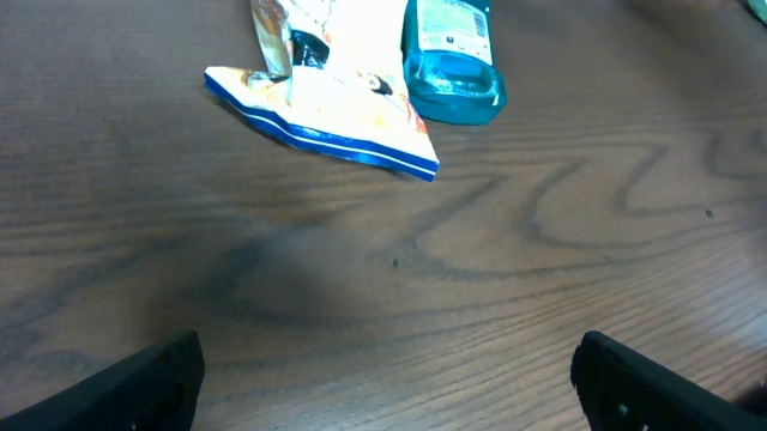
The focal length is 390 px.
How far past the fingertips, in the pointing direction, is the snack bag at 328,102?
About 15.3 centimeters
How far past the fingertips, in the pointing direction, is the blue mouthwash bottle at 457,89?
About 20.6 centimeters
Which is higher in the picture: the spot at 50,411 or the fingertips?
The fingertips
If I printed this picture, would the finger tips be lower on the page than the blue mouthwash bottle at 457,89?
Yes
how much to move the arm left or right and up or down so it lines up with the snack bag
3.2 centimeters to the left; 3.4 centimeters up
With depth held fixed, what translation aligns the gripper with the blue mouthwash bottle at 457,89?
4.8 centimeters to the right; 3.4 centimeters up
